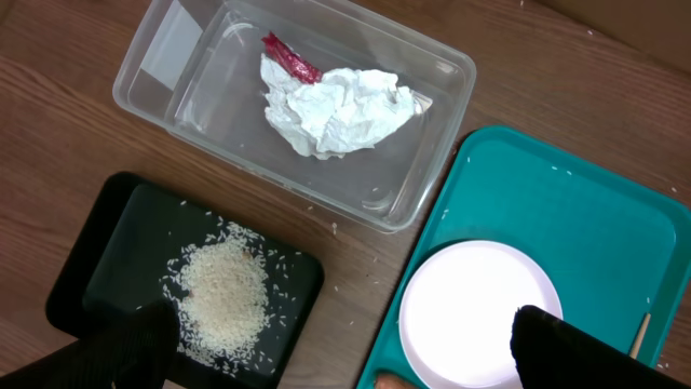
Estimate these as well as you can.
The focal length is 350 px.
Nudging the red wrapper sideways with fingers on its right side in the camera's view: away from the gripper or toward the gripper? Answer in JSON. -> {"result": "away from the gripper"}
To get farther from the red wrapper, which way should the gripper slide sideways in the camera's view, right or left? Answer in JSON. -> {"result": "right"}
